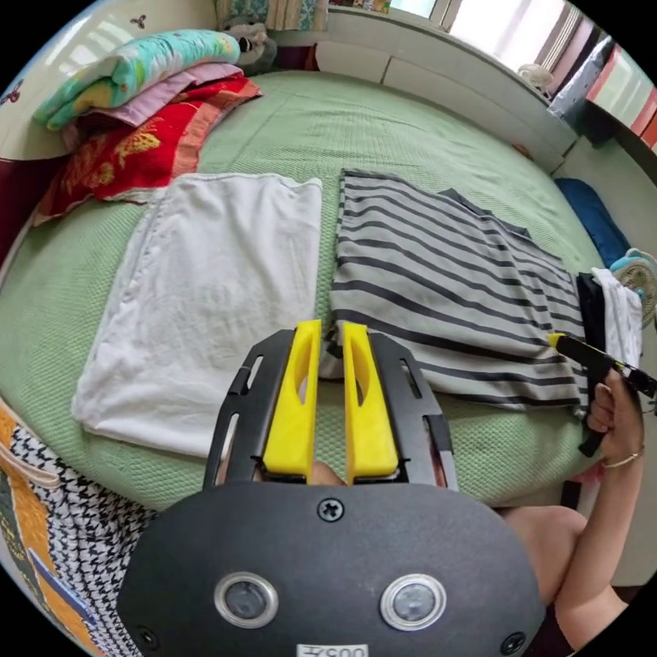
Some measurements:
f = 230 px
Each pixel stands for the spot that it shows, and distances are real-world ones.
d(the spot at [191, 415], the spot at [302, 310]) ... 15.6 centimeters.
the spot at [157, 355] / the spot at [371, 162] distance ... 46.8 centimeters.
depth at the spot at [411, 202] ... 33.9 centimeters.
